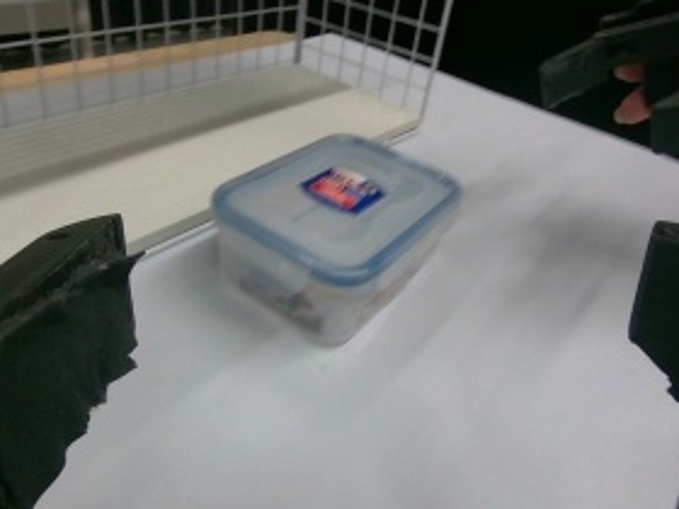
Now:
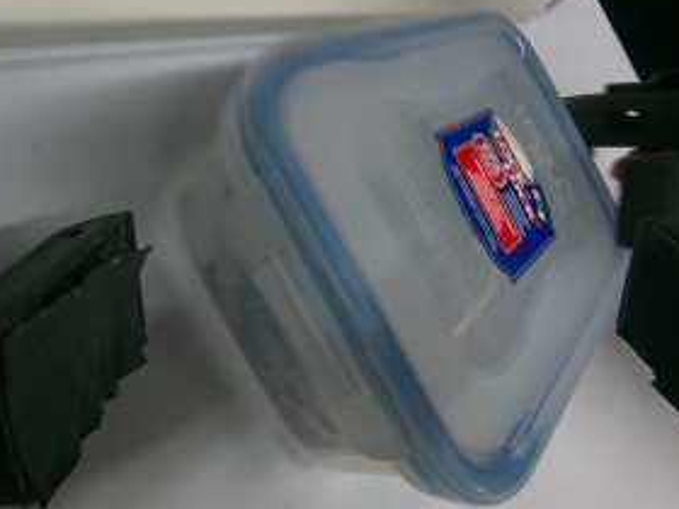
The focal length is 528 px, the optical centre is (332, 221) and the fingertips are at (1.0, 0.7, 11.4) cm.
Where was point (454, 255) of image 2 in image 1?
[316, 215]
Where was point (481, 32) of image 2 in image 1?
[322, 145]
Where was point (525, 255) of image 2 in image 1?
[361, 206]
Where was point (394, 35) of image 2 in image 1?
[273, 163]
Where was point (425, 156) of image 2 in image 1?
[294, 192]
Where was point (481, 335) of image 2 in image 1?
[340, 234]
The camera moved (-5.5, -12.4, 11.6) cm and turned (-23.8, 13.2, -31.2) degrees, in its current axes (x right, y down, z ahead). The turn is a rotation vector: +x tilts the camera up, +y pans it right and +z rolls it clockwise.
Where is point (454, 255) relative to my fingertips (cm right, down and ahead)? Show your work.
Match in image 1: (316, 215)
Lens distortion: small
With the camera's turn undone = (316, 215) rotated by (23.8, -13.2, 31.2) degrees = (259, -57)
Shift in y = -57 - 255 = -312 px
Pixels from centre = -57 - 221 = -278 px
Depth = (focal length · move down - pixels from centre · move ahead) / shift = (528 · (-12.4) - (-278) · 11.6) / (-312) = (-6547.2 - (-3224.8)) / (-312) = -3322.4 / (-312) = 10.6 cm
Right of the camera = (x - centre x) · depth / focal length = (454 - 332) · 10.6 / 528 = 2.4 cm
Down from the camera = (y - centre y) · depth / focal length = (255 - 221) · 10.6 / 528 = 0.7 cm
Offset = (right, down, depth) - fingertips = (2.4, 0.7, 10.6) - (1.0, 0.7, 11.4) = (1.4, 0.0, -0.8) cm
Would the fingertips close on that exact spot? yes
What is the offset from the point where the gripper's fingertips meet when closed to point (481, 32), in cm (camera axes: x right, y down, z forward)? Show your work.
Match in image 1: (322, 145)
Lens distortion: small
With the camera's turn undone = (322, 145) rotated by (23.8, -13.2, 31.2) degrees = (307, -131)
Shift in x = 307 - 481 = -174 px
Pixels from centre = 307 - 332 = -25 px
Depth = (focal length · move right - pixels from centre · move ahead) / shift = (528 · (-5.5) - (-25) · 11.6) / (-174) = (-2904 - (-290)) / (-174) = -2614 / (-174) = 15.0 cm
Right of the camera = (x - centre x) · depth / focal length = (481 - 332) · 15.0 / 528 = 4.2 cm
Down from the camera = (y - centre y) · depth / focal length = (32 - 221) · 15.0 / 528 = -5.4 cm
Offset = (right, down, depth) - fingertips = (4.2, -5.4, 15.0) - (1.0, 0.7, 11.4) = (3.2, -6.1, 3.6) cm
Would the fingertips close on that exact spot? no
